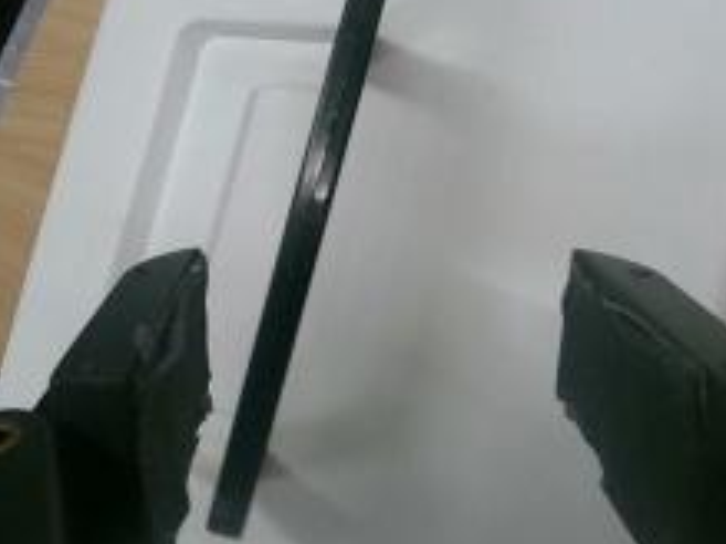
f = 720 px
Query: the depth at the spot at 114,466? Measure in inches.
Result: about 2.8in
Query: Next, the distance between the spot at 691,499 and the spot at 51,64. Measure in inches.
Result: about 17.2in
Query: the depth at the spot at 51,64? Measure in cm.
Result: about 42.3cm
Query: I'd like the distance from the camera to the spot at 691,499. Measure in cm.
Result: about 7.6cm
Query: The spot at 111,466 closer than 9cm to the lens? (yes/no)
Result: yes
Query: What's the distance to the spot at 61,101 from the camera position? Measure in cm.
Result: about 41.6cm
